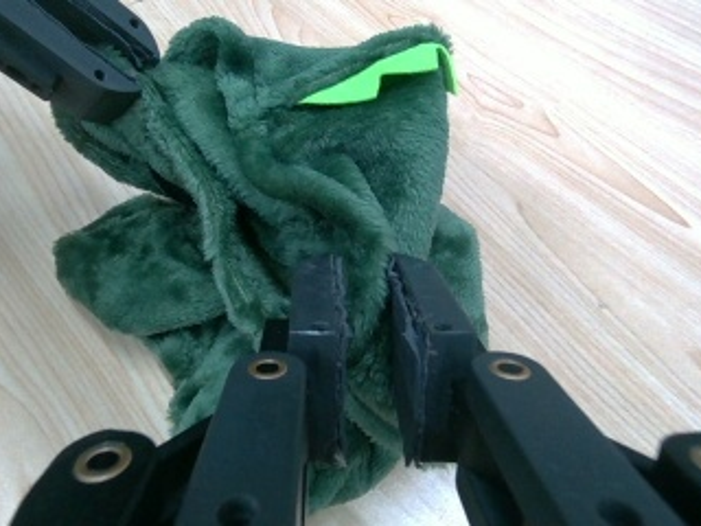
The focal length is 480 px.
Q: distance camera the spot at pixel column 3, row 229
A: 0.212 metres.
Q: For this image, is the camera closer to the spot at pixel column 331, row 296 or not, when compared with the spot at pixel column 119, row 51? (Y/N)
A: Y.
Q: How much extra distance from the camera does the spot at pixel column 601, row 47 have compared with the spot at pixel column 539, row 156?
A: 0.046 metres.
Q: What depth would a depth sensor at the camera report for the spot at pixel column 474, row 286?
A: 0.164 metres.
